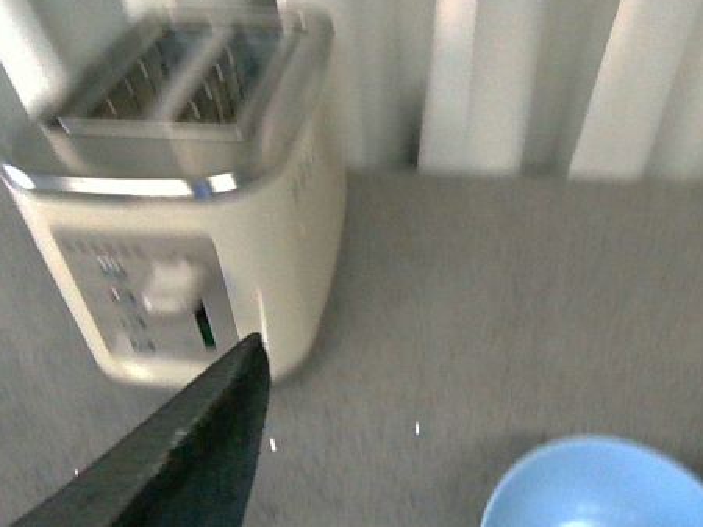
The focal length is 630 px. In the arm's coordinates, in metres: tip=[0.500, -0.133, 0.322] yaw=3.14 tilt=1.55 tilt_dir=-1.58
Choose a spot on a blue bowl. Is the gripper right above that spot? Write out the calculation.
Blue bowl: pixel (595, 512)
Going straight down, the gripper lands: below the image
Offset right in the image ≈ 0.096 m
Offset up in the image ≈ 0.135 m
Image right, in the arm's axes = (cos(yaw), sin(yaw)) = (cos(3.14), sin(3.14)) = (-1.000, 0.002)
Image up, in the arm's axes = (-sin(yaw), cos(yaw)) = (-0.002, -1.000)
Move = offset right × image right + offset up × image up = 0.096 × (-1.000, 0.002) + 0.135 × (-0.002, -1.000) = (-0.096, -0.135) m
Target = tip + move = (0.500, -0.133) + (-0.096, -0.135) = (0.404, -0.268) m
Distance to move = √((-0.096)² + (-0.135)²) = 0.166 m
Lined up (within 0.02 m)? 0.166 ≥ 0.02, so no
